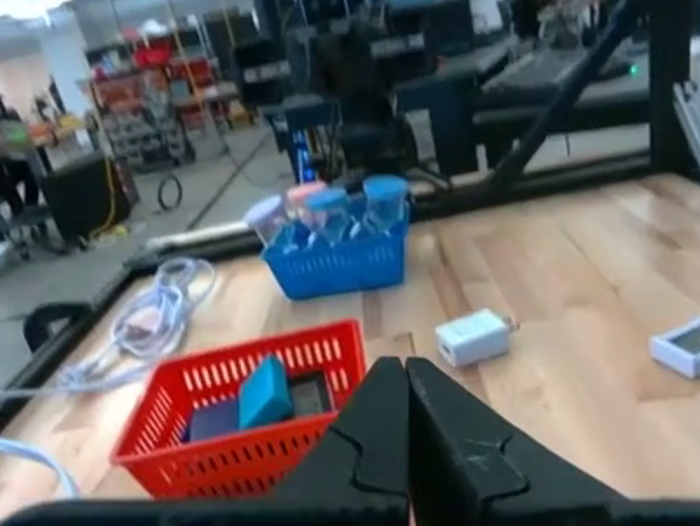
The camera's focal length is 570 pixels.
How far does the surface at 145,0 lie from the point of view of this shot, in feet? approx. 15.7 feet
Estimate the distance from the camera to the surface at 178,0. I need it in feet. approx. 15.9 feet
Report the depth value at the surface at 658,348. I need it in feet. approx. 1.2 feet
